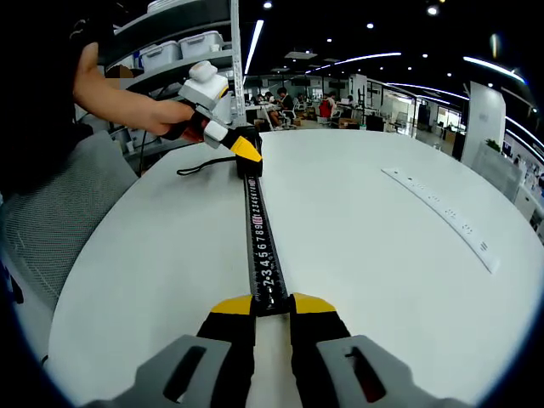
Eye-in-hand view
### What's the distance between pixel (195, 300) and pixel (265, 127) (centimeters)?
Around 445.1 cm.

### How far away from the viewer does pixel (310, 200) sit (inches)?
Around 9.3 in.

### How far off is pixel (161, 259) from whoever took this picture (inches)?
Around 6.2 in.

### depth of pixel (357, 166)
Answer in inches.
Around 13.2 in.

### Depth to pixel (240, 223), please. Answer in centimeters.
Around 20.3 cm.

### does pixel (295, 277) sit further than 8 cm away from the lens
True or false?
True.

